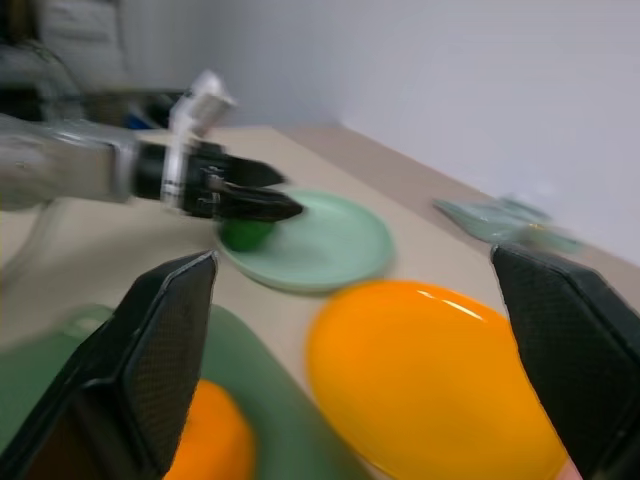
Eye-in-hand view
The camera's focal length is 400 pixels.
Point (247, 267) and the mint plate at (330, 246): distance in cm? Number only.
11.7
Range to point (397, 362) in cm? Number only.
31.3
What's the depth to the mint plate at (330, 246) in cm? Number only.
45.3
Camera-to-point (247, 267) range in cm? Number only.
37.1
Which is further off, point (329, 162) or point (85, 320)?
point (329, 162)
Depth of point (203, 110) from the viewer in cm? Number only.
32.5
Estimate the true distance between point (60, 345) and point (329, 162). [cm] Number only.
52.8
